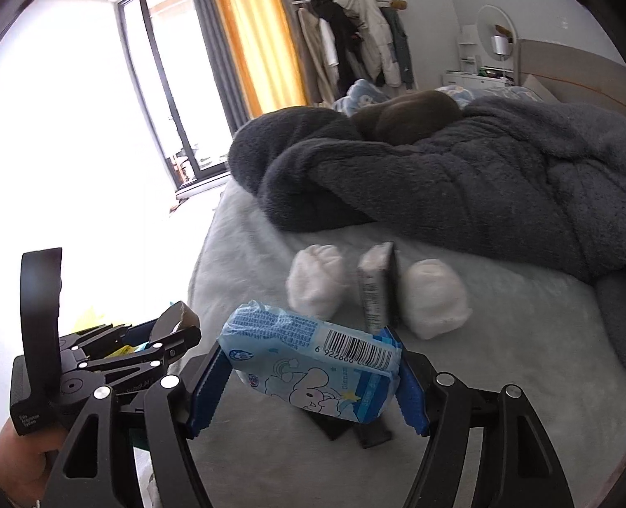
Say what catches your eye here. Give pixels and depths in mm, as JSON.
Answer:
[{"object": "blue tissue pack", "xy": [308, 365], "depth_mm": 89}]

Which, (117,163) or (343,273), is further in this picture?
(117,163)

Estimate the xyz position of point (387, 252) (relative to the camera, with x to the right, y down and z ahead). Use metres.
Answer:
(0.057, -0.001, 0.188)

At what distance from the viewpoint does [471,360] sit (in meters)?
0.160

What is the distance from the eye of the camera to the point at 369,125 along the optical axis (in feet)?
1.325

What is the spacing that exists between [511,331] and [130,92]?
8.422 feet

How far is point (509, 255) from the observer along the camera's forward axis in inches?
9.26

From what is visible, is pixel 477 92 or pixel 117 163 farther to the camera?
pixel 117 163

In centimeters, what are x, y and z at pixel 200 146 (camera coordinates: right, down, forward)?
(-104.1, -101.3, 204.7)

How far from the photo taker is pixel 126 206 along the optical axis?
131.9cm

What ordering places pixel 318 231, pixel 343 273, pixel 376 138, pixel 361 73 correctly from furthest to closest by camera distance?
pixel 361 73, pixel 376 138, pixel 318 231, pixel 343 273

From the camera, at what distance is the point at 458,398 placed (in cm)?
6.1

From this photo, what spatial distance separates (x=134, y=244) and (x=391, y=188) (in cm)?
162.4

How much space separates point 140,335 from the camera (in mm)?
180

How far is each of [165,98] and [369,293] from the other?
7.992 ft

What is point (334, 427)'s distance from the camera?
0.141m

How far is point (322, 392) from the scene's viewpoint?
0.317 feet

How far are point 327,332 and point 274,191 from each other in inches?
10.55
